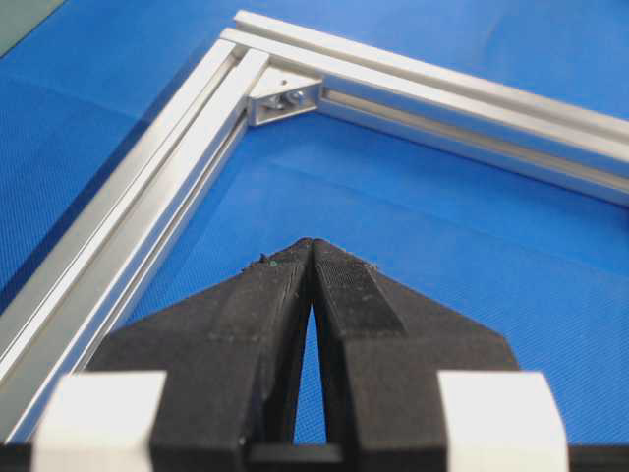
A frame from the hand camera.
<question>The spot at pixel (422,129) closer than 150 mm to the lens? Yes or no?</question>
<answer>No</answer>
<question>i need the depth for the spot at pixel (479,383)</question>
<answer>68 mm</answer>
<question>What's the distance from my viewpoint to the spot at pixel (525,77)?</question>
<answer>355 mm</answer>
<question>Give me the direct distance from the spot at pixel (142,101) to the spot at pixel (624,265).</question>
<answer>240 mm</answer>
